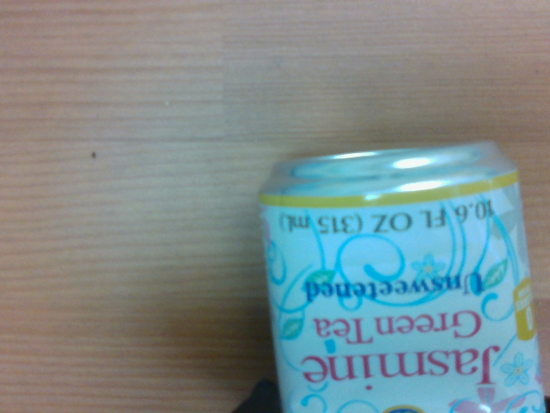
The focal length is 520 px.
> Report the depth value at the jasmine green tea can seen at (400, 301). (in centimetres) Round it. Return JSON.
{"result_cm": 9}
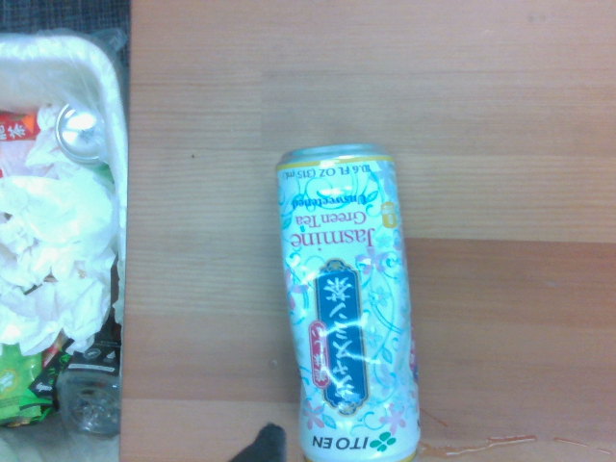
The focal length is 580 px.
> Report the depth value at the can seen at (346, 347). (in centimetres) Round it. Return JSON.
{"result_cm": 25}
